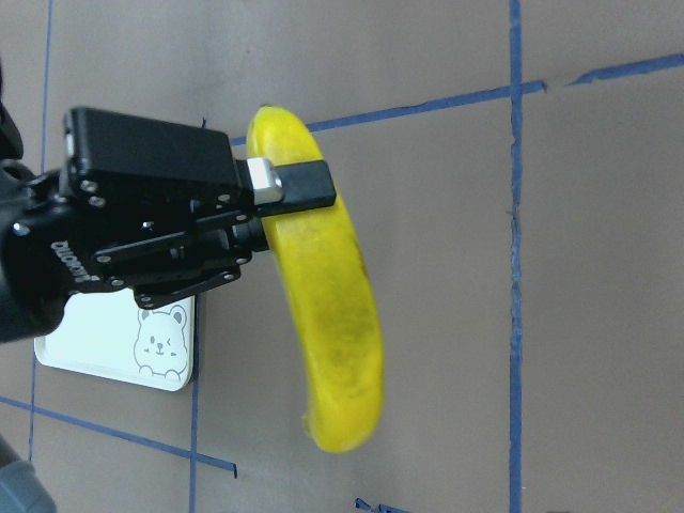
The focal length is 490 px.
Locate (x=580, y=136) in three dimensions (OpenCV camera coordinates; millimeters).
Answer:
(198, -99, 411)

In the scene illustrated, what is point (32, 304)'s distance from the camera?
23.6 centimetres

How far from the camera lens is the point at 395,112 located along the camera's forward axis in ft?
1.65

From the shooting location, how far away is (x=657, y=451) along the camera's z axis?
0.37 m

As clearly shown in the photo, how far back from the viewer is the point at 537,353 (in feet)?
1.38

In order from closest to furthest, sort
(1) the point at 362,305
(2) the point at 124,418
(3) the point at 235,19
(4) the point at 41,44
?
(1) the point at 362,305 < (3) the point at 235,19 < (2) the point at 124,418 < (4) the point at 41,44

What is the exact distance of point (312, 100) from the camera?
55.9 cm

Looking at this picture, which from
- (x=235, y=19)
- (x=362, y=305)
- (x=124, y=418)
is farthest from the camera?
(x=124, y=418)

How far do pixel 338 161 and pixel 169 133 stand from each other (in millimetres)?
320

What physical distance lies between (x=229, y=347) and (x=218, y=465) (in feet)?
0.48

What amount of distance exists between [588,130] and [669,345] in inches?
7.10

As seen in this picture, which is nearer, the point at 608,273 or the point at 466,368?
the point at 608,273

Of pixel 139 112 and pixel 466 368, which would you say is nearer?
pixel 466 368

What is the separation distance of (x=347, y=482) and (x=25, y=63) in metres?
0.93

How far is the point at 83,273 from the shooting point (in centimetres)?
25.4

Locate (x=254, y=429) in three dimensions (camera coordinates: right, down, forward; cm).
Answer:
(-10.4, 20.5, 58.1)

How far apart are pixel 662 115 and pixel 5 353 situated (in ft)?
3.42

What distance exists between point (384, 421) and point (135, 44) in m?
0.65

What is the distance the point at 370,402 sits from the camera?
283 millimetres

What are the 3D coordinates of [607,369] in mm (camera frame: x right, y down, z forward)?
(210, 91, 393)

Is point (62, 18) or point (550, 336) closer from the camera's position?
point (550, 336)

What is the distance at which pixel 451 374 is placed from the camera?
18.09 inches

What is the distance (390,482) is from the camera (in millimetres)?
487
